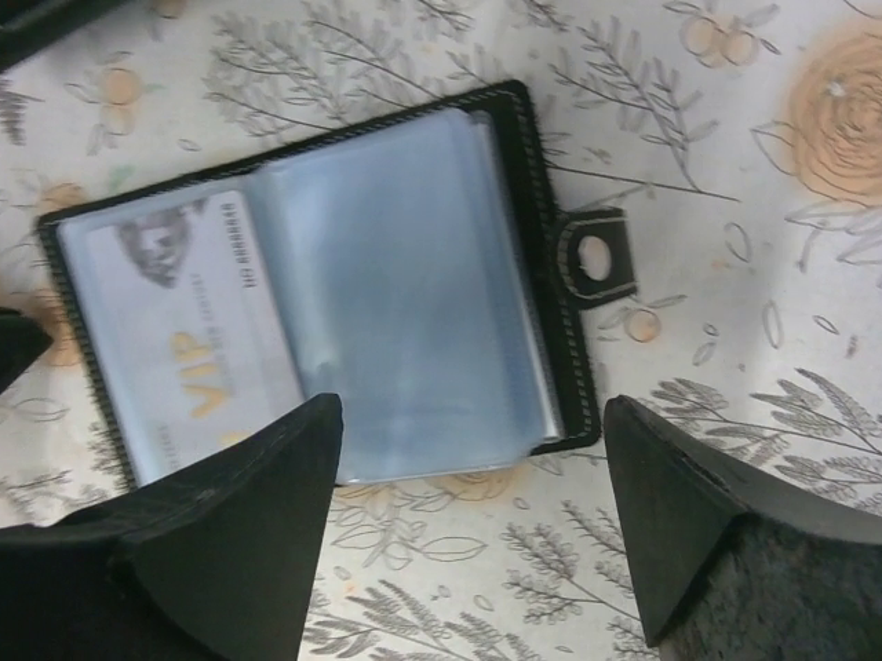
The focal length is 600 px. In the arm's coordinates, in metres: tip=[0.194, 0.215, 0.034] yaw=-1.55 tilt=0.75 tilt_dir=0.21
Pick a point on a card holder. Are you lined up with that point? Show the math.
Card holder: pixel (338, 265)
Spot straight below the gripper: (485, 392)
Error right in the picture ≈ -0.040 m
Error up in the picture ≈ 0.036 m
Picture right, in the arm's axes = (cos(yaw), sin(yaw)) = (cos(-1.55), sin(-1.55)) = (0.021, -1.000)
Picture up, in the arm's axes = (-sin(yaw), cos(yaw)) = (1.000, 0.021)
Move = error right × picture right + error up × picture up = -0.040 × (0.021, -1.000) + 0.036 × (1.000, 0.021) = (0.035, 0.041) m
New position = tip + move = (0.194, 0.215) + (0.035, 0.041) = (0.229, 0.256) m
Distance to move = √(0.035² + 0.041²) = 0.054 m
Lined up (within 0.02 m)? 0.054 ≥ 0.02, so no
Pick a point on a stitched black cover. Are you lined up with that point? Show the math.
Stitched black cover: pixel (500, 99)
Spot straight below the gripper: (485, 392)
Error right in the picture ≈ 0.005 m
Error up in the picture ≈ 0.080 m
Picture right, in the arm's axes = (cos(yaw), sin(yaw)) = (cos(-1.55), sin(-1.55)) = (0.021, -1.000)
Picture up, in the arm's axes = (-sin(yaw), cos(yaw)) = (1.000, 0.021)
Move = error right × picture right + error up × picture up = 0.005 × (0.021, -1.000) + 0.080 × (1.000, 0.021) = (0.080, -0.003) m
New position = tip + move = (0.194, 0.215) + (0.080, -0.003) = (0.274, 0.212) m
Distance to move = √(0.080² + (-0.003)²) = 0.080 m
Lined up (within 0.02 m)? 0.080 ≥ 0.02, so no
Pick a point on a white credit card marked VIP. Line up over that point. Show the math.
White credit card marked VIP: pixel (188, 302)
Spot straight below the gripper: (485, 392)
Error right in the picture ≈ -0.088 m
Error up in the picture ≈ 0.026 m
Picture right, in the arm's axes = (cos(yaw), sin(yaw)) = (cos(-1.55), sin(-1.55)) = (0.021, -1.000)
Picture up, in the arm's axes = (-sin(yaw), cos(yaw)) = (1.000, 0.021)
Move = error right × picture right + error up × picture up = -0.088 × (0.021, -1.000) + 0.026 × (1.000, 0.021) = (0.024, 0.089) m
New position = tip + move = (0.194, 0.215) + (0.024, 0.089) = (0.218, 0.304) m
Distance to move = √(0.024² + 0.089²) = 0.092 m
Lined up to begin with (within 0.02 m)? 0.092 ≥ 0.02, so no
